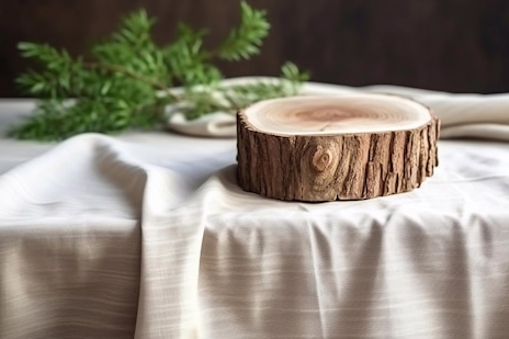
Q: How much more distant from the viewpoint is the green plant sprig located at (x=143, y=78) than the wood log slice located at (x=336, y=146)? Reply in plain English.
A: Approximately 0.32 metres.
Q: how far the green plant sprig located at (x=143, y=78) from the wood log slice located at (x=336, y=146)
Reply in plain English.
A: About 0.40 metres.
Q: How far from point (x=391, y=35) is point (x=88, y=304)? Reply in plain English.
A: They're about 0.97 metres apart.
Q: Let me check the distance from point (x=431, y=233) to point (x=325, y=19). Reply in plain English.
A: It's about 0.90 metres.
Q: Which has the larger depth value, point (x=325, y=19) or point (x=431, y=233)? Reply in plain English.
A: Point (x=325, y=19) lies farther out.
